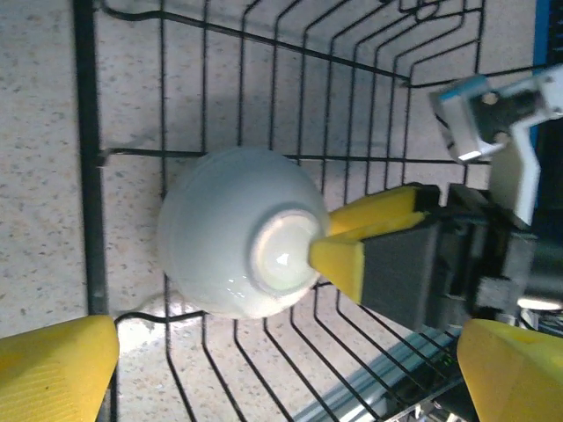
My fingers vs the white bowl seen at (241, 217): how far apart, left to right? left: 2.4 cm
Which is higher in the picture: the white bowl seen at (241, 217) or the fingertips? the white bowl seen at (241, 217)
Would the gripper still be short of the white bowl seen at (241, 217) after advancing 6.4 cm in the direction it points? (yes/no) yes
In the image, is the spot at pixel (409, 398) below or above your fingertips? below
